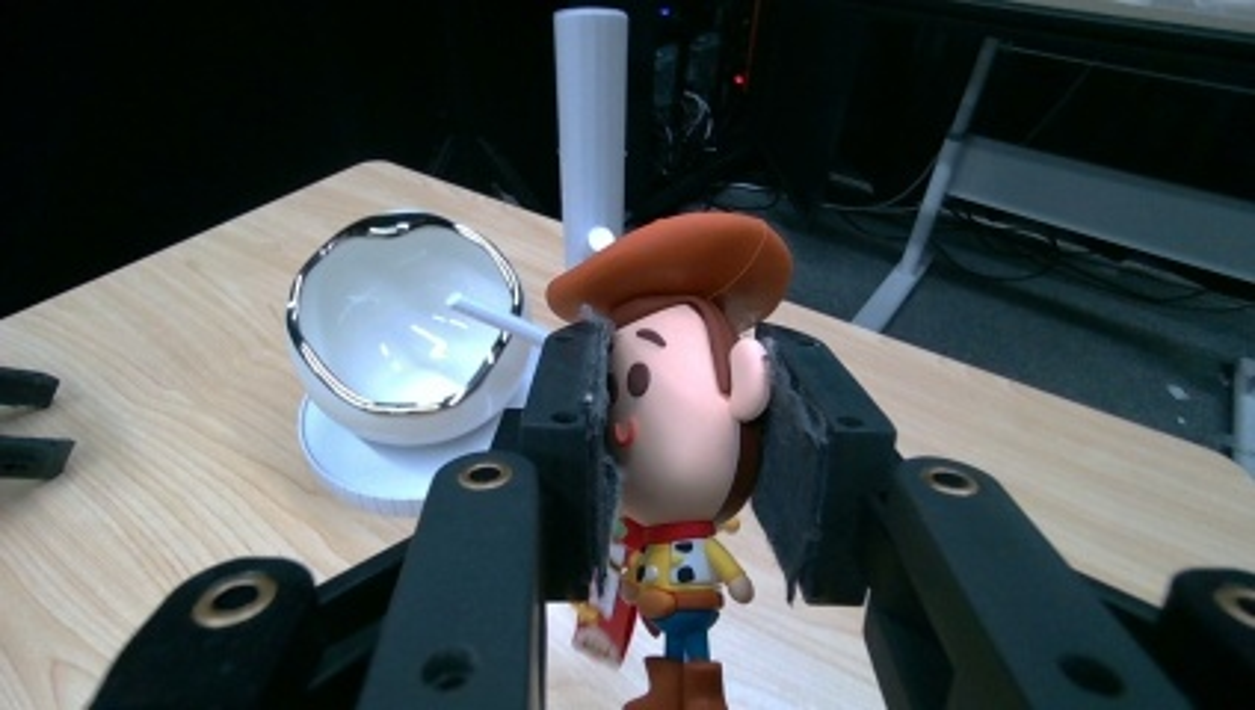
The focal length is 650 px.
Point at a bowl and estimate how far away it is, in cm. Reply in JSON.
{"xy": [412, 374], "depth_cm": 40.9}
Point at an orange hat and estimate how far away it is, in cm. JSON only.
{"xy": [708, 255], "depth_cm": 9.9}
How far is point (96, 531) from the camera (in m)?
0.349
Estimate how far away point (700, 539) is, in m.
0.094
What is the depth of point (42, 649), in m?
0.301
